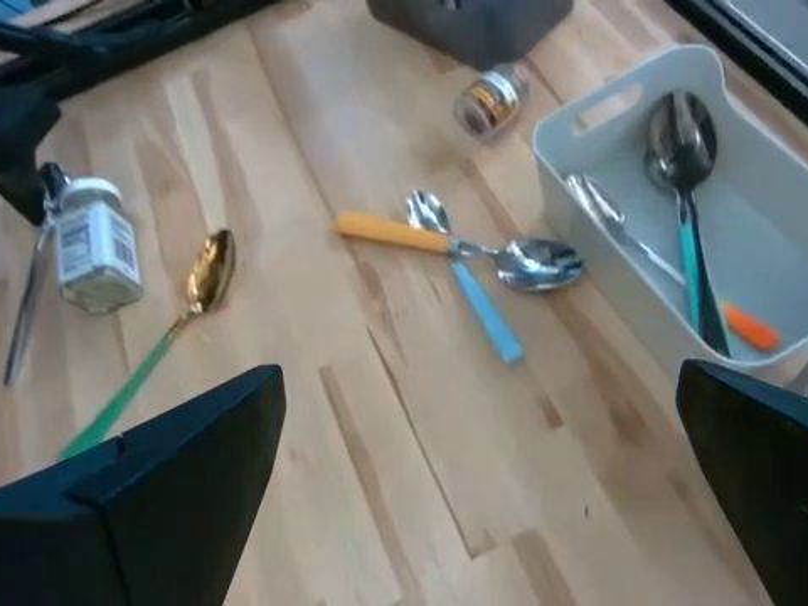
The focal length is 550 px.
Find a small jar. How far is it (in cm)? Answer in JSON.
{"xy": [489, 103], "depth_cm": 41.9}
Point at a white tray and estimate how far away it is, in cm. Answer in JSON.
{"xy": [803, 253], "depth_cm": 35.8}
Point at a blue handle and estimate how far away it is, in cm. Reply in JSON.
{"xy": [504, 339], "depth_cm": 35.7}
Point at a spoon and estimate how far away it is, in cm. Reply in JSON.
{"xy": [216, 263], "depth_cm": 41.0}
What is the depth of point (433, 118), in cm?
46.9
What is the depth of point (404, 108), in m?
0.48
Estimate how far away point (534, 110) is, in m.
0.46
